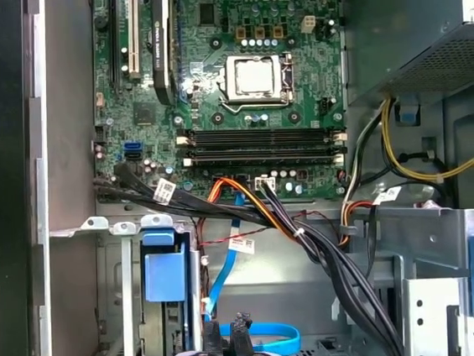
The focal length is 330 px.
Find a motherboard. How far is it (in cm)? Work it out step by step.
Position in the image: (216, 88)
Edge pixels: (94, 100), (342, 100)
Apparent span = 342 − 94 = 248 px
True span ≈ 24.3 cm
Depth = focal length × true span ÷ apparent span = 330 × 24.3 ÷ 248 = 32.3 cm
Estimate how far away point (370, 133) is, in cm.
31.9
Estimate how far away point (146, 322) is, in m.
0.186
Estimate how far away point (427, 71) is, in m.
0.254
